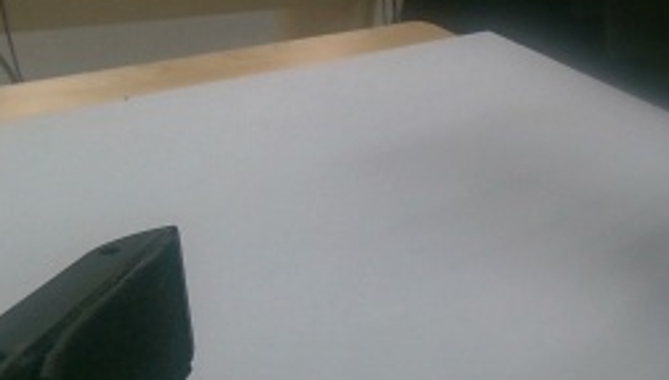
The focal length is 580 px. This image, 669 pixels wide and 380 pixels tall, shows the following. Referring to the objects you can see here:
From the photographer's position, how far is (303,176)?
365 mm

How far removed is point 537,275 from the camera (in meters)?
0.296

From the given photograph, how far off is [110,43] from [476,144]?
1401 millimetres

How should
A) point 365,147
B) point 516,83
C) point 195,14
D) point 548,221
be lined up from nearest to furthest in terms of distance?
point 548,221, point 365,147, point 516,83, point 195,14

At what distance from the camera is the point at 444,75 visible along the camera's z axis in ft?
1.715

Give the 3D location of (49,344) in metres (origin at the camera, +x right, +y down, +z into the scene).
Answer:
(-0.030, 0.016, 0.064)

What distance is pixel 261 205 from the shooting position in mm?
336

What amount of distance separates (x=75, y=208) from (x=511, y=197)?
0.827 ft

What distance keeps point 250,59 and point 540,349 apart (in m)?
0.412

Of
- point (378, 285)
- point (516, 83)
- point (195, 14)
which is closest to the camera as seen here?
point (378, 285)

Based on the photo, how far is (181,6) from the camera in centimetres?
165.7

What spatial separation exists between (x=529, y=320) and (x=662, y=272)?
0.098 meters

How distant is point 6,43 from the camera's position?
58.16 inches

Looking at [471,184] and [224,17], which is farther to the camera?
[224,17]

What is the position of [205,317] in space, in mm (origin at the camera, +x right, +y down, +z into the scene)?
(-57, 57, 264)

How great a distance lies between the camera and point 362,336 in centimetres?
25.6

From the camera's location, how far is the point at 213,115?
1.406ft

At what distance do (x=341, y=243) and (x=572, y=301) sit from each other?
0.125 meters

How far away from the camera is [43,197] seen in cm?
33.4

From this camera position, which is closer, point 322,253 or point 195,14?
point 322,253

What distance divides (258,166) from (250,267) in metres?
0.097

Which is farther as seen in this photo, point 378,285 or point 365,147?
point 365,147

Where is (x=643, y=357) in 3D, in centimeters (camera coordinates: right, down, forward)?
(14.4, 7.8, 24.7)
